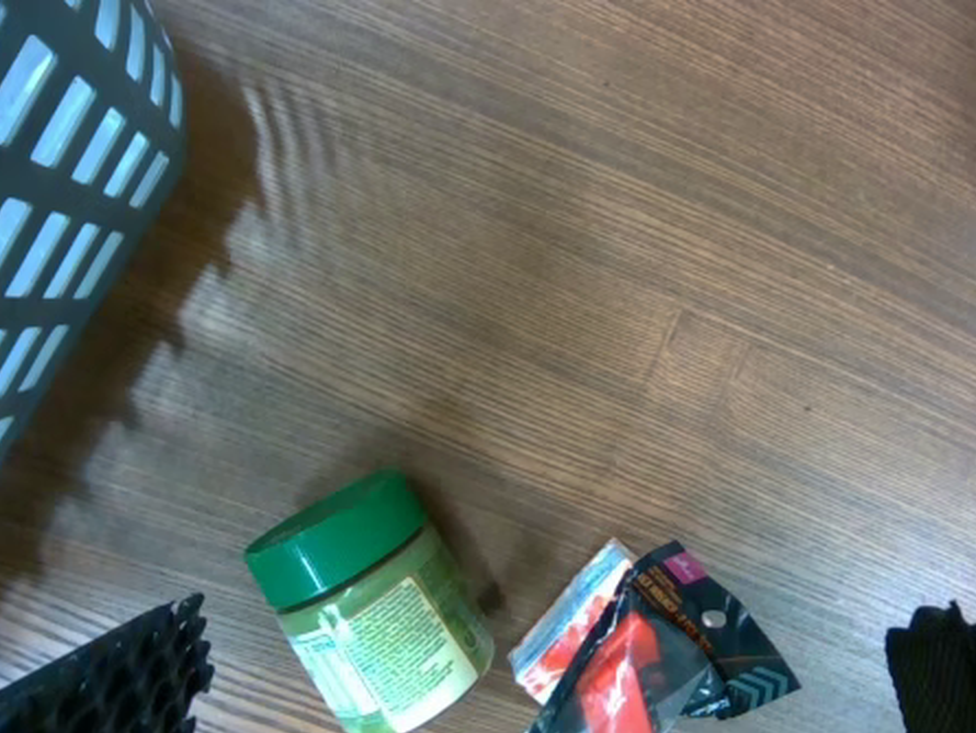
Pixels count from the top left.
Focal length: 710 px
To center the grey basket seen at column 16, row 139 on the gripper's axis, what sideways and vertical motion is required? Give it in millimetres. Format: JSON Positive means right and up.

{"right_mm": -118, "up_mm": 55}

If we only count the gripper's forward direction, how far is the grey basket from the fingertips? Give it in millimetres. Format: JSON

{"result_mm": 96}

